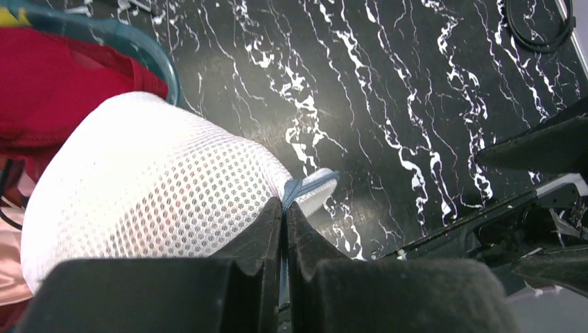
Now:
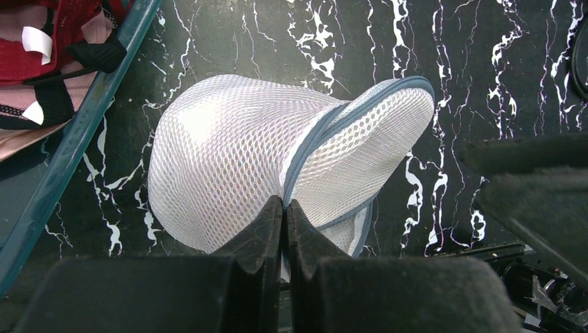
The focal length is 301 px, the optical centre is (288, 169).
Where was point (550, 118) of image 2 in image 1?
[512, 77]
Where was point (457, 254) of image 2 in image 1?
[474, 216]
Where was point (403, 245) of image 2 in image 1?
[422, 222]
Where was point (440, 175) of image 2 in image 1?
[432, 155]
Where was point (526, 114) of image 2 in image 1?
[488, 81]
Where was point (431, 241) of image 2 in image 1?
[445, 211]
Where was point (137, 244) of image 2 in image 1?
hidden
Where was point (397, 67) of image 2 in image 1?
[363, 83]
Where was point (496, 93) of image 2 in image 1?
[454, 73]
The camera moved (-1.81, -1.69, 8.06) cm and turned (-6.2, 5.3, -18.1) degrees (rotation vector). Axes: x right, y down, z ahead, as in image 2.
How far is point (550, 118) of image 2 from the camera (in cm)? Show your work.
Same point in image 1: (512, 77)
Lens distortion: small
Without the rotation = (512, 77) rotated by (6.2, -5.3, 18.1) degrees = (498, 116)
Parallax in x = 498 - 550 = -52 px
Pixels from centre = 498 - 288 = 210 px
Depth = (focal length × move right - pixels from centre × move ahead) / parallax = (301 × (-1.81) - 210 × 8.06) / (-52) = (-544.81 - 1692.6) / (-52) = -2237.41 / (-52) = 43.0 cm
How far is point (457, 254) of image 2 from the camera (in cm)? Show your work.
Same point in image 1: (474, 216)
Lens distortion: small
Without the rotation = (474, 216) rotated by (6.2, -5.3, 18.1) degrees = (418, 230)
Parallax in x = 418 - 457 = -39 px
Pixels from centre = 418 - 288 = 130 px
Depth = (focal length × move right - pixels from centre × move ahead) / parallax = (301 × (-1.81) - 130 × 8.06) / (-39) = (-544.81 - 1047.8) / (-39) = -1592.61 / (-39) = 40.8 cm
